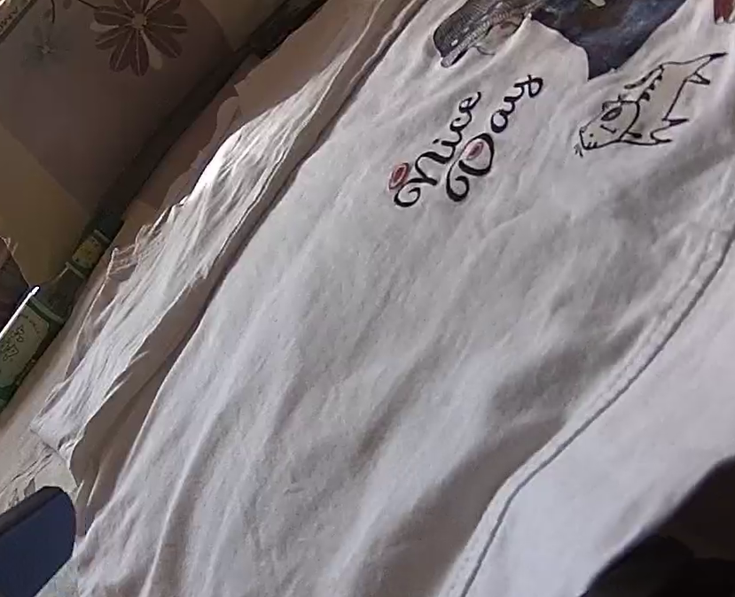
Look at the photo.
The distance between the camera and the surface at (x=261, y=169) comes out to 403 mm.
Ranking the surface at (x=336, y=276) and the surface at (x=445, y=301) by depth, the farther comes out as the surface at (x=336, y=276).
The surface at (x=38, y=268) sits 646 mm from the camera.
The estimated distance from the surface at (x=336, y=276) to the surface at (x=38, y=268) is 505 mm.
